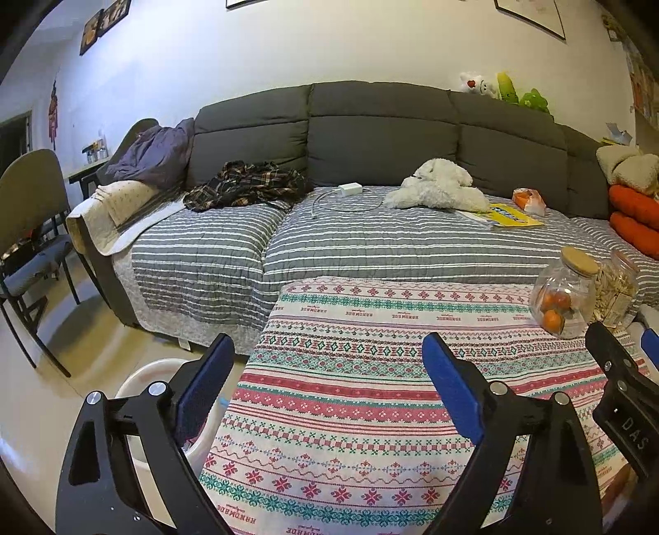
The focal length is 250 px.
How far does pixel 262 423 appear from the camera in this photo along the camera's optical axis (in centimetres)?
23.4

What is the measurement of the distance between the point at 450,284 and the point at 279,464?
38.3cm

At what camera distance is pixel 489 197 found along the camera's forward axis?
29.21 inches

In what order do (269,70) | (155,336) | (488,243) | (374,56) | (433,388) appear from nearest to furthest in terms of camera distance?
(433,388) < (488,243) < (155,336) < (374,56) < (269,70)

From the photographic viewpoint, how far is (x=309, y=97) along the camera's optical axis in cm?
86.2

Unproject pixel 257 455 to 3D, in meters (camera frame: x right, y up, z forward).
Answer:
(-0.074, -0.190, 0.199)

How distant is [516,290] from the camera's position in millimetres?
386

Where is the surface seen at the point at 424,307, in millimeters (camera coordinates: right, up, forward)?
(152, -61, 382)

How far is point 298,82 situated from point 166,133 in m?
0.65

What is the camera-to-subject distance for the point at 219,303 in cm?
54.4

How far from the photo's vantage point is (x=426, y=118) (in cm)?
78.6

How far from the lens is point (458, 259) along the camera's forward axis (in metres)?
0.43

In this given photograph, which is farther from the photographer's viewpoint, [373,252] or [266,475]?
[373,252]

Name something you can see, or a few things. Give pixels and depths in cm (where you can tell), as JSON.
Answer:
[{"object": "chair", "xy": [25, 227]}, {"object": "patterned tablecloth", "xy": [350, 403], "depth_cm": 25.6}, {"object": "plaid shirt", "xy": [246, 185], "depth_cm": 71.3}, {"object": "white plush toy", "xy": [437, 185], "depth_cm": 57.8}, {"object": "white round bin", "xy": [139, 381], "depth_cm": 28.7}, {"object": "crumpled orange-and-white wrapper", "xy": [529, 201], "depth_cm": 63.4}]

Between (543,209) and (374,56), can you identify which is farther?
(374,56)

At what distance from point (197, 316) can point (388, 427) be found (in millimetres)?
535

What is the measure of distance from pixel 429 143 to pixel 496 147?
28.7 cm

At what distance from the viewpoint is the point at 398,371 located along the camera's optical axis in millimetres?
289
